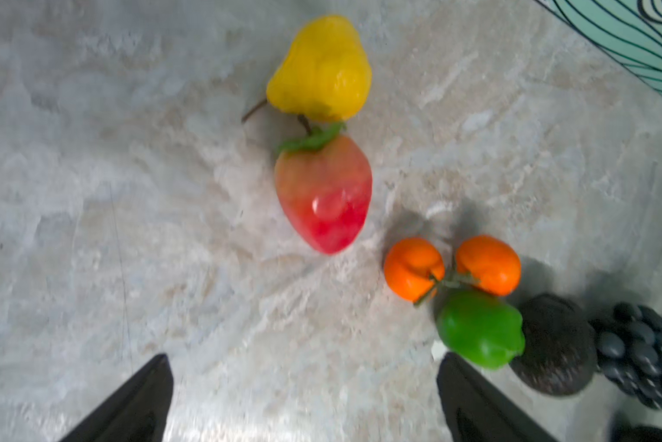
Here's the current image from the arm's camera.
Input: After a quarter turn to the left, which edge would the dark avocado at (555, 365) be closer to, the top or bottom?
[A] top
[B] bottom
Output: [A] top
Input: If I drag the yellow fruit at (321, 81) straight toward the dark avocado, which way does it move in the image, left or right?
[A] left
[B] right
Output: [B] right
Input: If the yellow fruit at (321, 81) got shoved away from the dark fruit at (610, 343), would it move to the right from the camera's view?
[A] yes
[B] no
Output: [B] no
